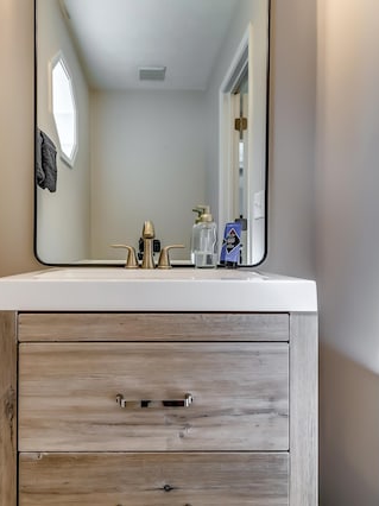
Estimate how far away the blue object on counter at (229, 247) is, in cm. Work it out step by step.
Edges: (235, 220), (231, 267)
Actual span ≈ 15.1 cm
Span in pixels = √((235 − 231)² + (267 − 220)²) = 47 px
Focal length ≈ 390 px
Distance = focal length × actual span ÷ span in pixels = 390 × 15.1 ÷ 47 = 125.3 cm
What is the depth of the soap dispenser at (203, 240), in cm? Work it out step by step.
Edges: (206, 205), (203, 267)
Actual span ≈ 20.0 cm
Span in pixels = √((206 − 203)² + (267 − 205)²) = 62 px
Distance = focal length × actual span ÷ span in pixels = 390 × 20.0 ÷ 62 = 125.8 cm
